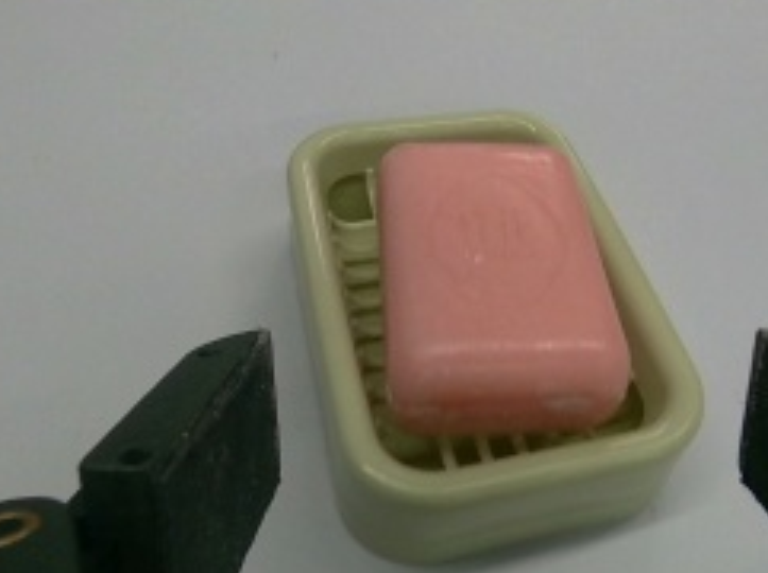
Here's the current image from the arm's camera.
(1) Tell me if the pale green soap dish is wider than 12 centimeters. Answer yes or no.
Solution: No.
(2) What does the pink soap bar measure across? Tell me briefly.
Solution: Something like 5.2 centimeters.
